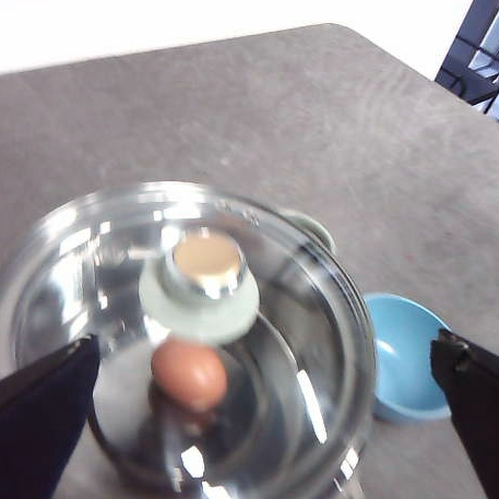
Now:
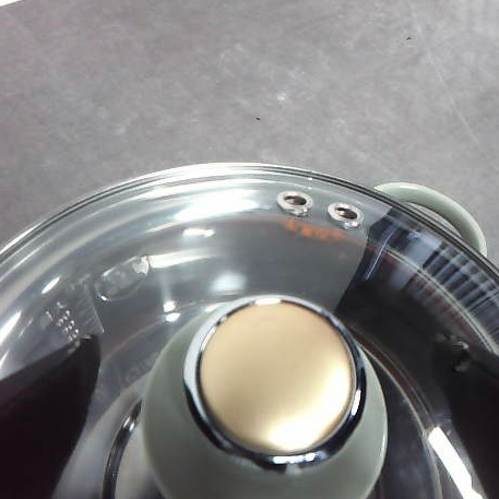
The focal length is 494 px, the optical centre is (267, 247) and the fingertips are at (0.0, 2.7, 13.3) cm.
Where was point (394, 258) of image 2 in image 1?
[282, 248]
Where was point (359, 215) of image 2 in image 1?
[259, 218]
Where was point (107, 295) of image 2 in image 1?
[101, 264]
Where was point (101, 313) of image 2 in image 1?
[97, 275]
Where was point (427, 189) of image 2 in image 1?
[309, 219]
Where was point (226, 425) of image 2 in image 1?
[185, 277]
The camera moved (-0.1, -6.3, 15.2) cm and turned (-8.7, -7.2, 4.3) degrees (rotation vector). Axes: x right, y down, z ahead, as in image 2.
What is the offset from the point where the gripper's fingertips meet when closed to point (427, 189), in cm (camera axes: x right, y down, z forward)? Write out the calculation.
In image 1: (309, 219)
Lens distortion: small
With the camera's turn undone = (309, 219) rotated by (8.7, 7.2, -4.3) degrees = (369, 136)
Parallax in x = 369 - 427 = -58 px
Pixels from centre = 369 - 267 = 102 px
Depth = (focal length * move right - pixels from centre * move ahead) / parallax = (494 * (-0.1) - 102 * 15.2) / (-58) = (-49.4 - 1550.4) / (-58) = -1599.8 / (-58) = 27.6 cm
Right of the camera = (x - centre x) * depth / focal length = (427 - 267) * 27.6 / 494 = 8.9 cm
Down from the camera = (y - centre y) * depth / focal length = (189 - 247) * 27.6 / 494 = -3.2 cm
From the fingertips = (right, down, depth) - fingertips = (8.9, -3.2, 27.6) - (0.0, 2.7, 13.3) = (8.9, -5.9, 14.3) cm
Would closing now pinch that exact spot? no
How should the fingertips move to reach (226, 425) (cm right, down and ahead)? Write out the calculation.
In image 1: (185, 277)
Lens distortion: small
With the camera's turn undone = (185, 277) rotated by (8.7, 7.2, -4.3) degrees = (247, 206)
Parallax in y = 206 - 425 = -219 px
Pixels from centre = 206 - 247 = -41 px
Depth = (focal length * move down - pixels from centre * move ahead) / parallax = (494 * (-6.3) - (-41) * 15.2) / (-219) = (-3112.2 - (-623.2)) / (-219) = -2489 / (-219) = 11.4 cm
Right of the camera = (x - centre x) * depth / focal length = (226 - 267) * 11.4 / 494 = -0.9 cm
Down from the camera = (y - centre y) * depth / focal length = (425 - 247) * 11.4 / 494 = 4.1 cm
From the fingertips = (right, down, depth) - fingertips = (-0.9, 4.1, 11.4) - (0.0, 2.7, 13.3) = (-0.9, 1.4, -1.9) cm
Would closing now pinch that exact spot? yes
